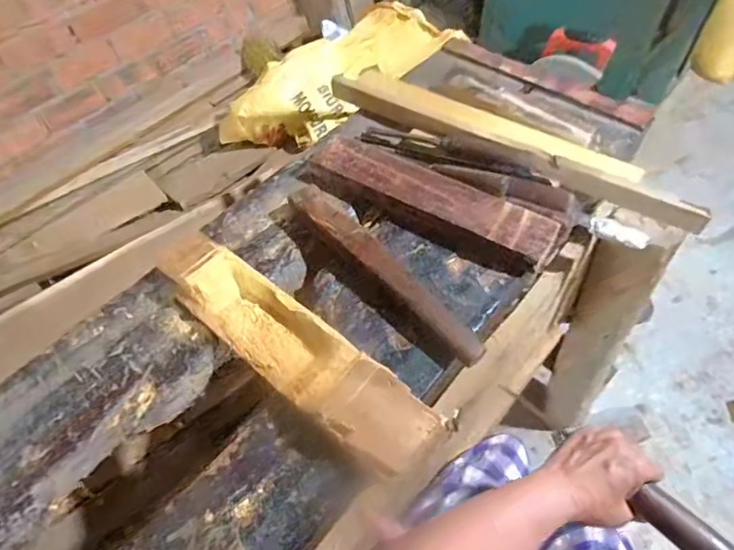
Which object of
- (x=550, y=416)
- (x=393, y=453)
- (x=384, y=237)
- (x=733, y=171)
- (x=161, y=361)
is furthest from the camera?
(x=733, y=171)

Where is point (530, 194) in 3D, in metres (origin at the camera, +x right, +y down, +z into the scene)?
(0.220, -0.109, 0.674)

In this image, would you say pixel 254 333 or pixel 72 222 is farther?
pixel 72 222

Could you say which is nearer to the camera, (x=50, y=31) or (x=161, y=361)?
(x=161, y=361)

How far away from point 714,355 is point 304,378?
122.2 centimetres

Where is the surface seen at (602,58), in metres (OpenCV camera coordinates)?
(0.618, -0.566, 1.311)

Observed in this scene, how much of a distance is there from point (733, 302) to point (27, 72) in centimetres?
194.8

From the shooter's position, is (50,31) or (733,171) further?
(733,171)

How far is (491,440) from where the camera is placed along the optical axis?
2.312 ft

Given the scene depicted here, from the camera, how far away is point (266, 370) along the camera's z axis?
56.9cm

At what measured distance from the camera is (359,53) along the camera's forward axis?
4.946 feet

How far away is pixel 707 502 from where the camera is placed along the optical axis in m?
1.083

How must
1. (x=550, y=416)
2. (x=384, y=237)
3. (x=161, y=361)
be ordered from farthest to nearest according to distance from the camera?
(x=550, y=416) → (x=384, y=237) → (x=161, y=361)

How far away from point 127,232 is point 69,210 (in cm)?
15.1

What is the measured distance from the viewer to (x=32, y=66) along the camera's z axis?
1273mm

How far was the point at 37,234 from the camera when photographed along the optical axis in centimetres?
124.9

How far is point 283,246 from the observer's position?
2.261 ft

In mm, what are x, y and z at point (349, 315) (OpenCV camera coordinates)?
(-21, 50, 620)

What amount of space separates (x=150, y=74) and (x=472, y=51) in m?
1.070

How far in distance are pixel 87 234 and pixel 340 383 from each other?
1.058 meters

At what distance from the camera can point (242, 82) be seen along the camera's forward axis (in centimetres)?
160.0

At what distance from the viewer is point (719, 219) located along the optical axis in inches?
65.74

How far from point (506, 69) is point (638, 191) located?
1.160 feet
